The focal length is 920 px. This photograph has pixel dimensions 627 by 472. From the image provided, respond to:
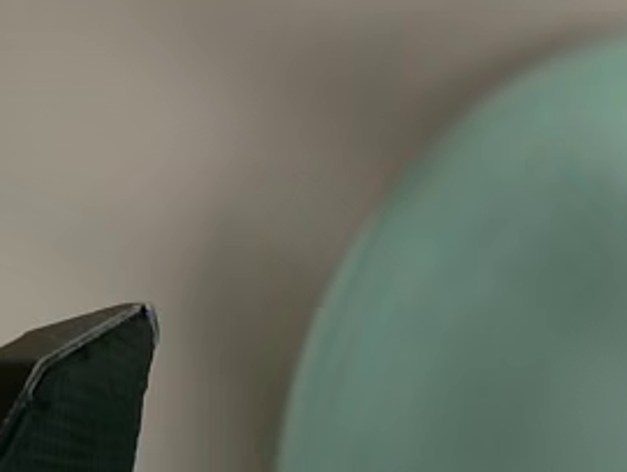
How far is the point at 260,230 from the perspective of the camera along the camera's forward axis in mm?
171

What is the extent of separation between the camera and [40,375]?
0.075 meters

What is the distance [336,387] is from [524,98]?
7.1 centimetres

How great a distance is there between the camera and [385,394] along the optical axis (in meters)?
0.163

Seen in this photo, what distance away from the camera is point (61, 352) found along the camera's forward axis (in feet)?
0.260

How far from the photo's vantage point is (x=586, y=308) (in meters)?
0.172

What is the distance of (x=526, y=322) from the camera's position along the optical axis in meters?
0.170

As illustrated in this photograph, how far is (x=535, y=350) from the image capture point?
0.168 metres

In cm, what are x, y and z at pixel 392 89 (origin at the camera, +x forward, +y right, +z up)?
(18.3, 1.6, 2.9)

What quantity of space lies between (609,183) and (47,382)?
13.5cm

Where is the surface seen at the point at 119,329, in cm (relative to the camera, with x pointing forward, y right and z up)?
(9.2, -1.9, -0.9)

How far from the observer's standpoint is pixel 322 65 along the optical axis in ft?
0.602

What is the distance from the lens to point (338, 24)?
0.613ft

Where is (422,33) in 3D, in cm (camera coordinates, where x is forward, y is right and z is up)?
(18.8, 2.3, 4.1)
